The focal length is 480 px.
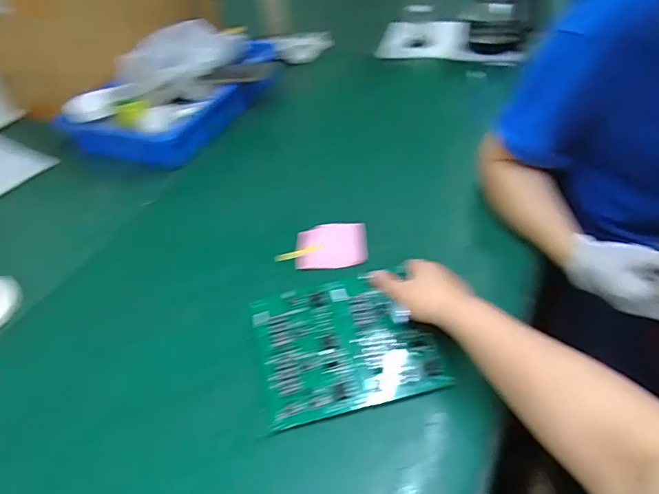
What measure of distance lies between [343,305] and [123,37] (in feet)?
2.770

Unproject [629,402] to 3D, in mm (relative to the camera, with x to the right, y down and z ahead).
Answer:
(210, 109, 339)

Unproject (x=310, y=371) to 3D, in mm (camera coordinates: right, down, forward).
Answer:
(-22, 141, 549)

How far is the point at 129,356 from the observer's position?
2.101 feet

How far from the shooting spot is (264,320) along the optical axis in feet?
1.927

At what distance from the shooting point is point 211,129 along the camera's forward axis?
973 mm

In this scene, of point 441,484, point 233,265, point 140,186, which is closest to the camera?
point 441,484

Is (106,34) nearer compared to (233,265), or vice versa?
(233,265)

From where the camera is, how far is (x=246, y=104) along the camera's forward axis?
104.3 centimetres

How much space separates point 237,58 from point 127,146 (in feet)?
1.129

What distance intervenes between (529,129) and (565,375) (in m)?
0.401

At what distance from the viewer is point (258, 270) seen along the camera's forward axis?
0.714 metres

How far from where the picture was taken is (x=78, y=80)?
3.485ft

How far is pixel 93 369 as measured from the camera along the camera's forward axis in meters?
0.624

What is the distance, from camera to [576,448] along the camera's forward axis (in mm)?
361

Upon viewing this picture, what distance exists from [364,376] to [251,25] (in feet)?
4.097

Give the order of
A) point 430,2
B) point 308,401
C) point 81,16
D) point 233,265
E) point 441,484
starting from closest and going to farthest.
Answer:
point 441,484
point 308,401
point 233,265
point 81,16
point 430,2

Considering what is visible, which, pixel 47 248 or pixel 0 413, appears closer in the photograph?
pixel 0 413

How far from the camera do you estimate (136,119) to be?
3.012 feet

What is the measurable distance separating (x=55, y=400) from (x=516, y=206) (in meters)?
0.639

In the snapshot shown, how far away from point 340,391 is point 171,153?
1.957 ft

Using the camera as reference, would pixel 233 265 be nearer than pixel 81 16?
Yes

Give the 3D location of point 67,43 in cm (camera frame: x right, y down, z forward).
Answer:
(-55.4, -43.0, 102.2)
